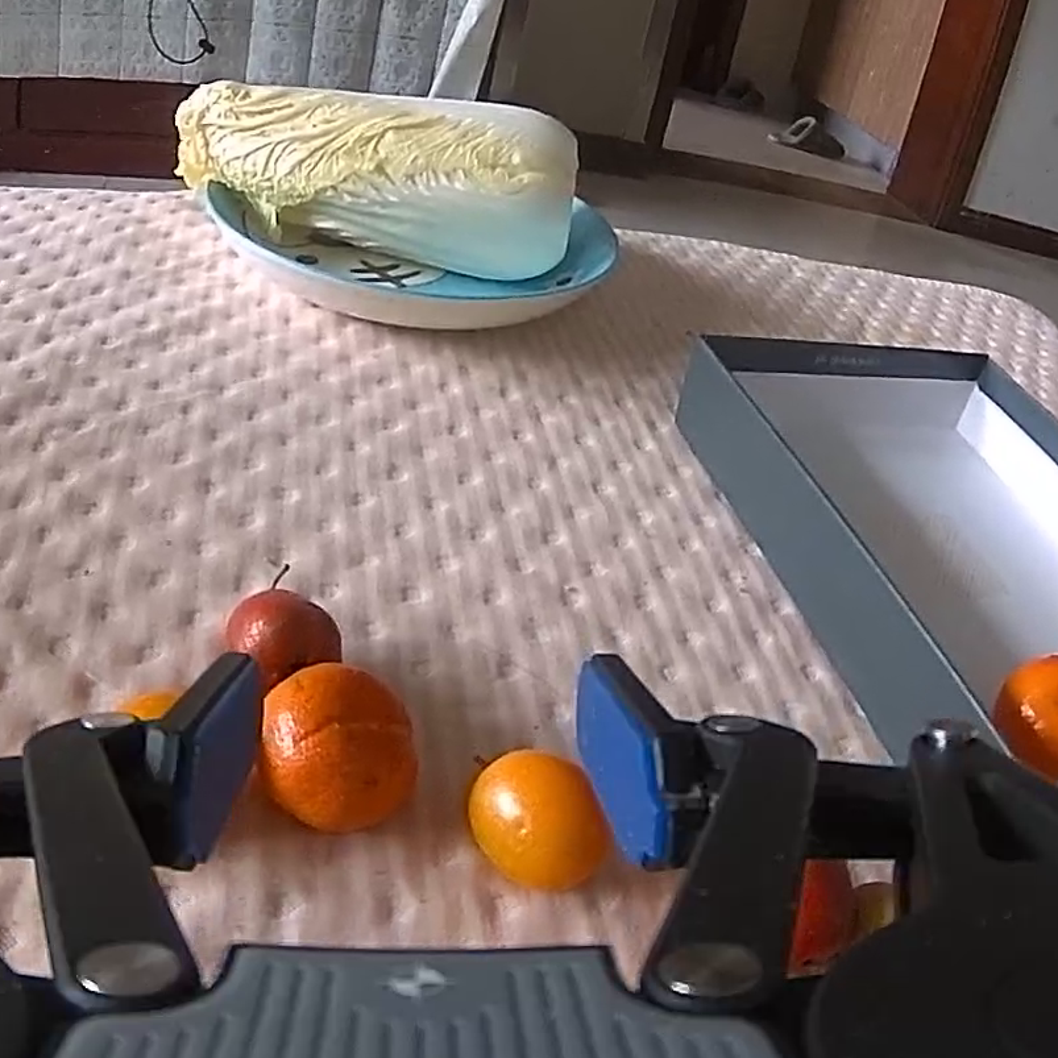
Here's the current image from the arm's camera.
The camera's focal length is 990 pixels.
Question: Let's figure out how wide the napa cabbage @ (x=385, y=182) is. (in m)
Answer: Around 0.074 metres across.

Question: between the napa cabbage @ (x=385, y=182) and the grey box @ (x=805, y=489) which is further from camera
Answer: Looks like the napa cabbage.

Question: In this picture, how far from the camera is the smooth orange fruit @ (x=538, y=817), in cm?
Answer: Looks like 20.7 centimetres.

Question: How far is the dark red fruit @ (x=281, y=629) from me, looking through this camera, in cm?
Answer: Close to 23.9 centimetres.

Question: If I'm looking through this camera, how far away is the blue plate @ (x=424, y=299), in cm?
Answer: 40.3 centimetres, roughly.

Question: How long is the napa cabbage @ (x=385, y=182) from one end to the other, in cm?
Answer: About 19.1 centimetres.

